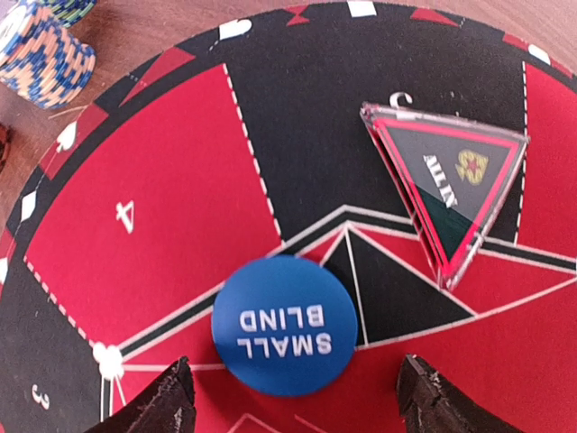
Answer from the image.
### Report the depth value at the surface at (470, 179). [mm] Digits only.
95

### Looking from the camera, how much further away is the surface at (68, 177) than the surface at (294, 385)? [mm] Digits only.
22

### How far from the camera would you say the surface at (526, 350) is? [mm] Digits only.
89

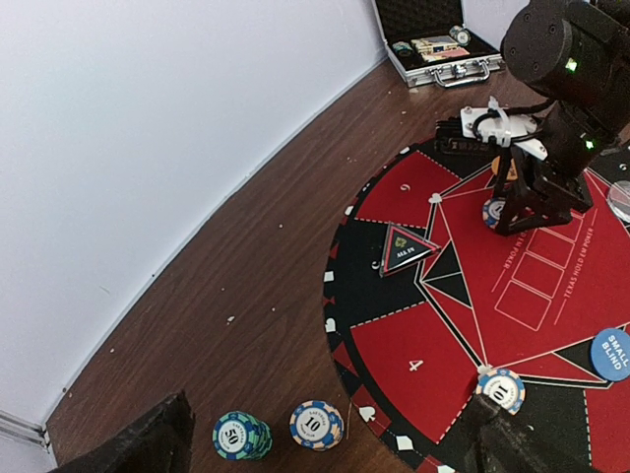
### Report the depth value at the surface at (463, 354). [mm] Digits only.
258

### How far from the camera would you say the surface at (345, 399) is? [mm] Digits only.
271

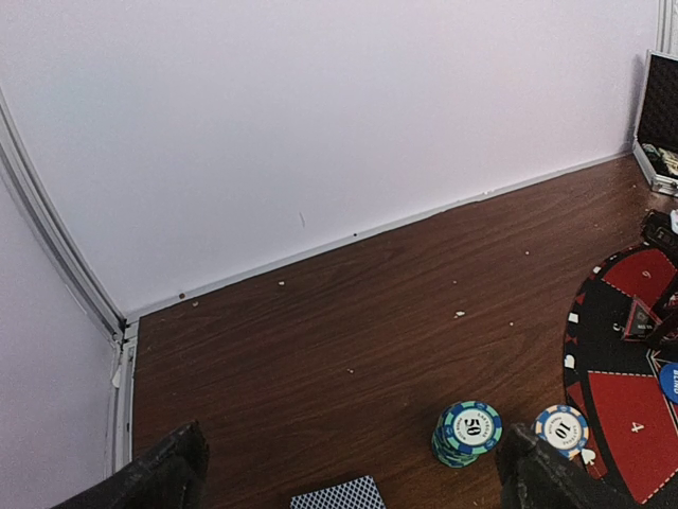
### Report the depth value at the surface at (280, 190). [mm] Digits only.
438

### How far from the camera would you say the surface at (245, 206) is? [mm] Digits only.
433

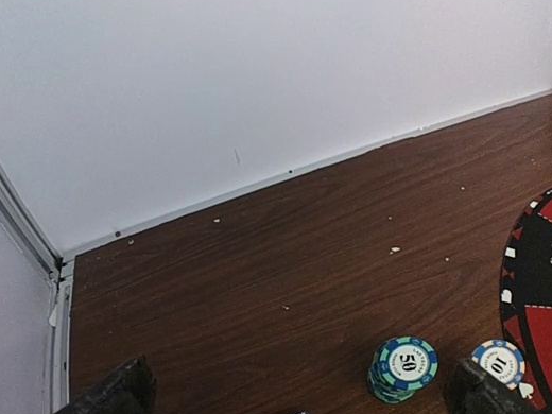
### Report the depth value at the surface at (507, 38). [mm] Digits only.
493

### How far from the camera would you say the surface at (346, 346) is? [mm] Digits only.
282

